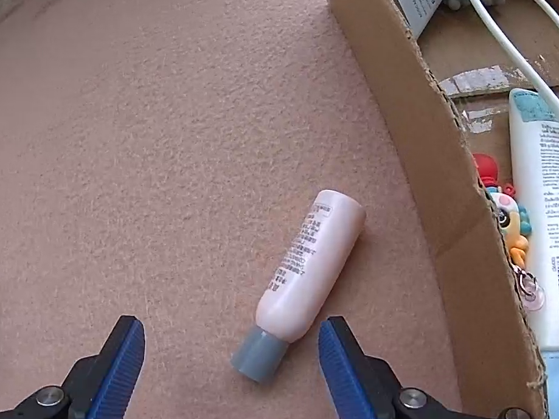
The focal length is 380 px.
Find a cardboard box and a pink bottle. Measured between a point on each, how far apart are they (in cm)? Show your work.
Cardboard box: at (416, 97), depth ≈ 10.1 cm
Pink bottle: at (304, 277), depth ≈ 12.2 cm
Gap in the image plane ≈ 6.6 cm
Depth gap = 12.2 − 10.1 = 2.1 cm
Straight-line distance = √(gap in the image plane² + depth gap²) = √(6.6² + 2.1²) = 6.9 cm
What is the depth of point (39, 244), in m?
0.17
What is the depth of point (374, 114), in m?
0.15
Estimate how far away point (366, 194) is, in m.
0.14
